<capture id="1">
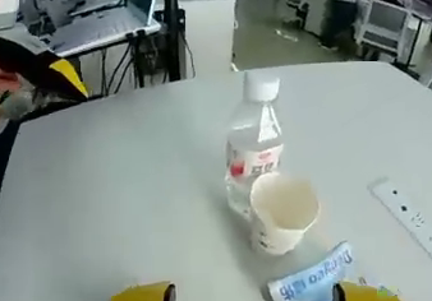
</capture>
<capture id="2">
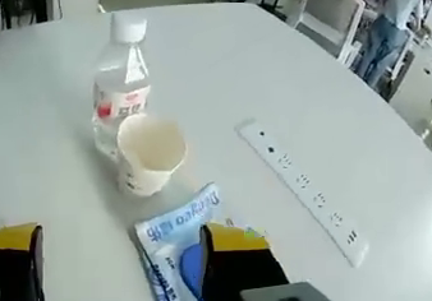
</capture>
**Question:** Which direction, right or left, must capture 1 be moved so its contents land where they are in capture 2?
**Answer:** Left

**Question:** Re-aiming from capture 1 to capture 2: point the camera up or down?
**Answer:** Down

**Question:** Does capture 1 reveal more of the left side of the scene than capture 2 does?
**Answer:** Yes

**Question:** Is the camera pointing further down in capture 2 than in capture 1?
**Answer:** Yes

